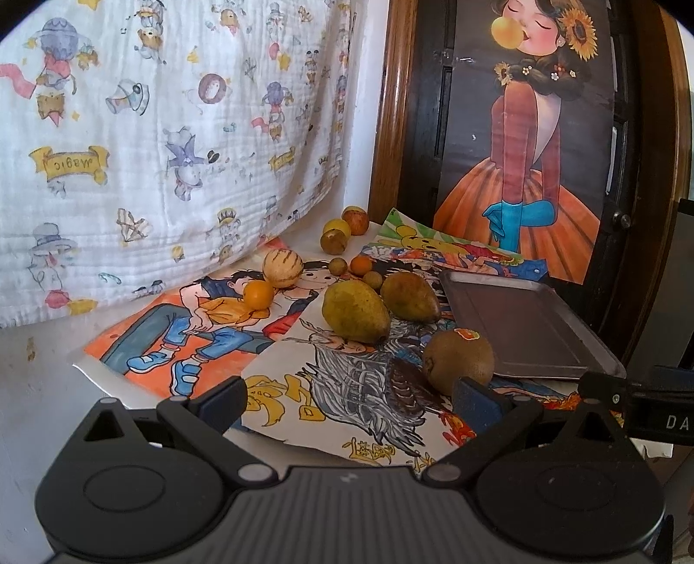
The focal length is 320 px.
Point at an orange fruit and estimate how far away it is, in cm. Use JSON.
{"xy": [259, 292], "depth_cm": 33.4}
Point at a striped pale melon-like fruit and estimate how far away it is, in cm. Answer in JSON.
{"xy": [283, 267], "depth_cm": 38.6}
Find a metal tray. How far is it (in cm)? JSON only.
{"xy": [536, 336], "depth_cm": 35.7}
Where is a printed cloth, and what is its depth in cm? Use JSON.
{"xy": [169, 138], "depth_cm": 23.4}
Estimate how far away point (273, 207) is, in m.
0.43
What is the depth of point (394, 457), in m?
0.17
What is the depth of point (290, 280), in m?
0.39
